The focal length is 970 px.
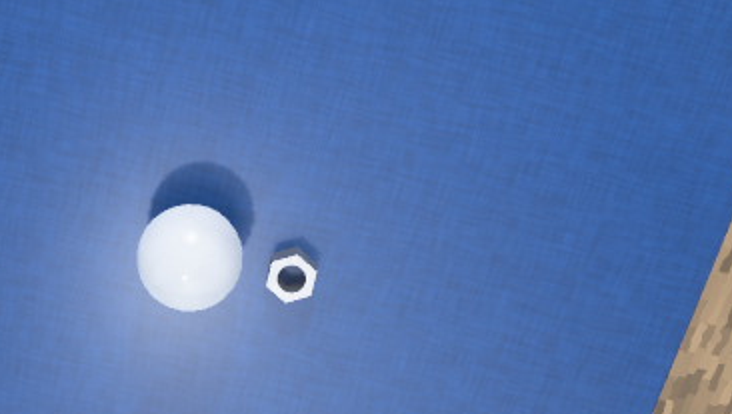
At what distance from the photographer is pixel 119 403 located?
17.13 inches

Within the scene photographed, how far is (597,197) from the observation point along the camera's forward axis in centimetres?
42.2

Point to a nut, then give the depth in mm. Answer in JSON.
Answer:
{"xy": [289, 289], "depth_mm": 417}

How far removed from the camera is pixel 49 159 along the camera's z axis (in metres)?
0.40

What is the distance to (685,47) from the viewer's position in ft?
1.33

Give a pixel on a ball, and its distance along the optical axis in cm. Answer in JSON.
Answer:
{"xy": [189, 257], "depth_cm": 37.2}

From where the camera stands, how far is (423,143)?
40.8 centimetres

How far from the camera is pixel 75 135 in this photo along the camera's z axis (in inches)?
15.55

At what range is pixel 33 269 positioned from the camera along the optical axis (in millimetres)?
412

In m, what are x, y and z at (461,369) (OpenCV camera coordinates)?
(0.041, 0.070, 0.442)

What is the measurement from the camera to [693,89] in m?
0.41
